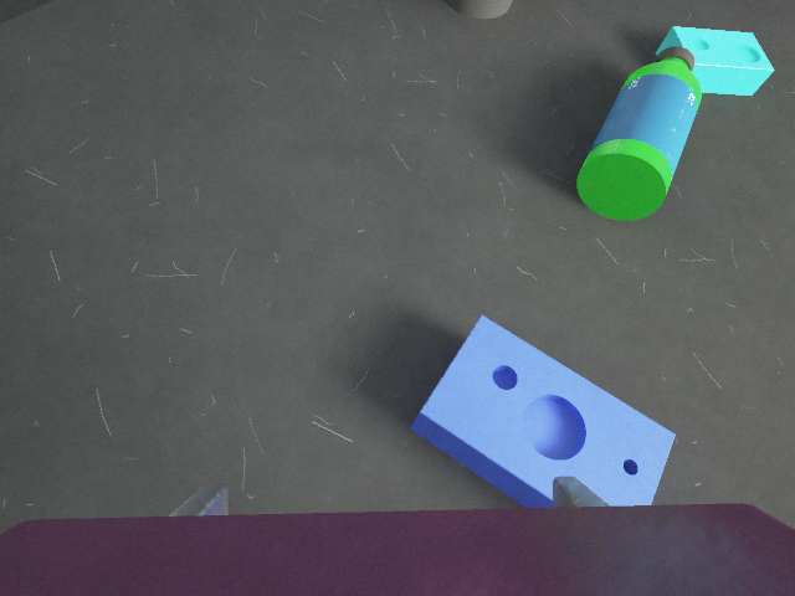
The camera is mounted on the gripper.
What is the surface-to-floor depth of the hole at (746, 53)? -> about 0.4 centimetres
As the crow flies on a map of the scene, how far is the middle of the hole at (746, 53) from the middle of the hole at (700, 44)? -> about 4.1 centimetres
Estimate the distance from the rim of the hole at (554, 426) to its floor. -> about 0.8 centimetres
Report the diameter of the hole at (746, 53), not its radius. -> about 2.4 centimetres
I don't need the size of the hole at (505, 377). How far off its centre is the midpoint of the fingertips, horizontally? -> about 9.5 centimetres
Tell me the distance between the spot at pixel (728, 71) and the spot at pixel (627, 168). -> about 19.5 centimetres
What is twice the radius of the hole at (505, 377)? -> about 1.3 centimetres
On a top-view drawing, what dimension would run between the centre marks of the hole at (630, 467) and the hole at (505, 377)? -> about 7.1 centimetres
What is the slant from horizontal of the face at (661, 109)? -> about 2 deg
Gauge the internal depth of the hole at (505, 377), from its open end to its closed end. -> about 0.9 centimetres
